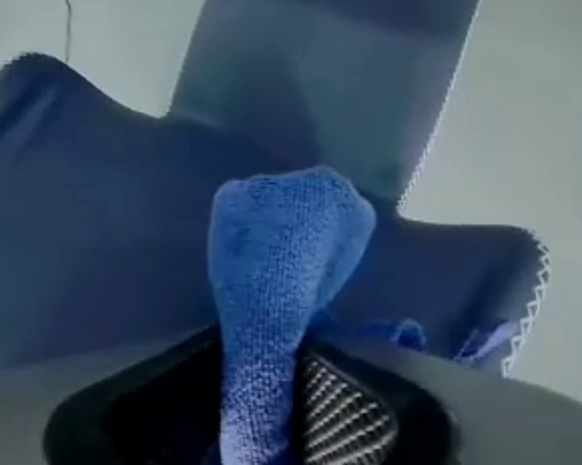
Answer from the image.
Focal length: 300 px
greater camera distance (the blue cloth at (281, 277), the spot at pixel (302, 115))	The spot at pixel (302, 115).
